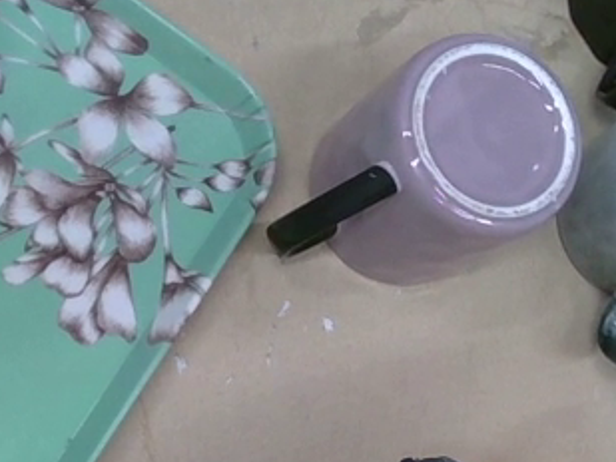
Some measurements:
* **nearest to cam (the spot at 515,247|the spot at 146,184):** the spot at 146,184
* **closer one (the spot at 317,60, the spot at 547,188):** the spot at 547,188
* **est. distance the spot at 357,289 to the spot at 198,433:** 0.101 meters
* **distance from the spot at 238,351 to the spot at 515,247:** 0.152 meters
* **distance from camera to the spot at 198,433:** 0.361 meters
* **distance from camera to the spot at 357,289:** 0.403 meters
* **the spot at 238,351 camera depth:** 0.376 meters
